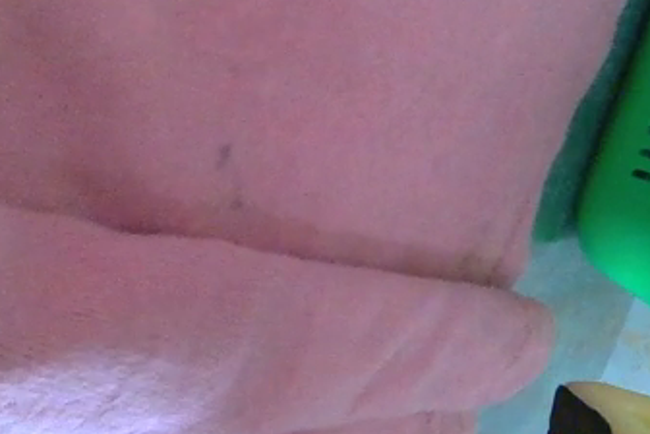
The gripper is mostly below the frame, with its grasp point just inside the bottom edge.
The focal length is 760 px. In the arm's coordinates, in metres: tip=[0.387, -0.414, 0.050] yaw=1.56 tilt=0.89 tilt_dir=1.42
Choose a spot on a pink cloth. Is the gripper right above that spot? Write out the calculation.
Pink cloth: at (140, 33)
Where the gripper would land: (194, 363)
Gap right in the picture ≈ 0.010 m (measured in the arm's xy plane; from this camera angle, the point appears left of the landing spot)
Gap up in the picture ≈ 0.042 m
Picture right, in the arm's axes = (cos(yaw), sin(yaw)) = (cos(1.56), sin(1.56)) = (0.011, 1.000)
Picture up, in the arm's axes = (-sin(yaw), cos(yaw)) = (-1.000, 0.011)
Move = gap right × picture right + gap up × picture up = 0.010 × (0.011, 1.000) + 0.042 × (-1.000, 0.011) = (-0.042, 0.010) m
Target = tip + move = (0.387, -0.414) + (-0.042, 0.010) = (0.345, -0.404) m
Distance to move = √((-0.042)² + 0.010²) = 0.043 m
Lined up (within 0.02 m)? 0.043 ≥ 0.02, so no
